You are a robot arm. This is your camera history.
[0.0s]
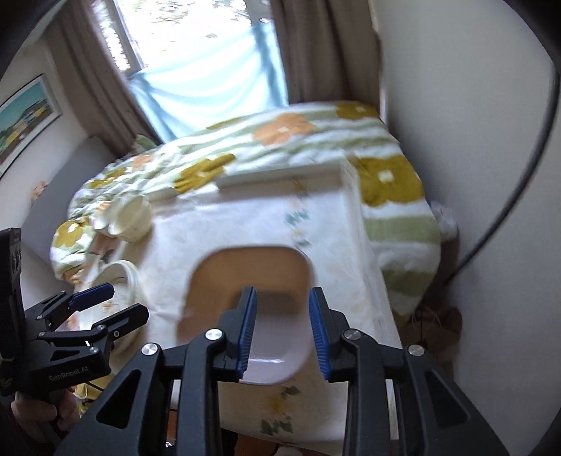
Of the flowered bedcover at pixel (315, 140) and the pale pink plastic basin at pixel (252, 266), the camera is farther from the flowered bedcover.
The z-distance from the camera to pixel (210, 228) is 0.36 m.
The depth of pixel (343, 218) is 0.30 m.
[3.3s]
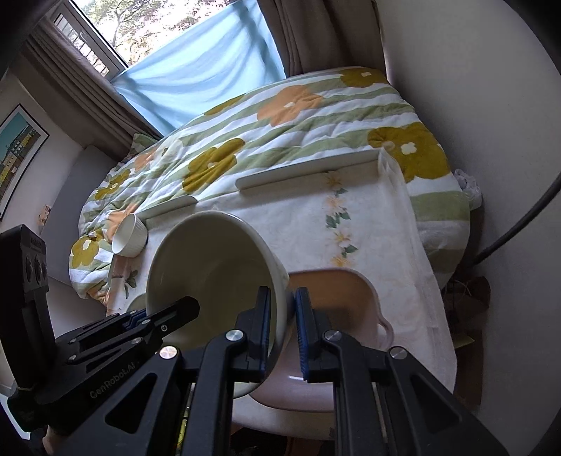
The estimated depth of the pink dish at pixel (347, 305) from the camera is 0.23 m.
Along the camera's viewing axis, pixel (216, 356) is 0.06 m out.
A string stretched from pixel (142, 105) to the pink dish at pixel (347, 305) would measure 1.77 m.
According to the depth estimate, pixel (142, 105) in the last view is 1.12 m from the camera.
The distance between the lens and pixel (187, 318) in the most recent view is 0.13 m.
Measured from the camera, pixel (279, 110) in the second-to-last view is 0.97 m away.
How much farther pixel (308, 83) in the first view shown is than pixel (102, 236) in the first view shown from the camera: 0.55 m.
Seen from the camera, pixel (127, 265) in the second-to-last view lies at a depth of 0.30 m.
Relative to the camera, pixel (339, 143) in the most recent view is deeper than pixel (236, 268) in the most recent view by 0.43 m.
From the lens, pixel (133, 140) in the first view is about 1.31 m away.
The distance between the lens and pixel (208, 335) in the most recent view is 0.15 m.
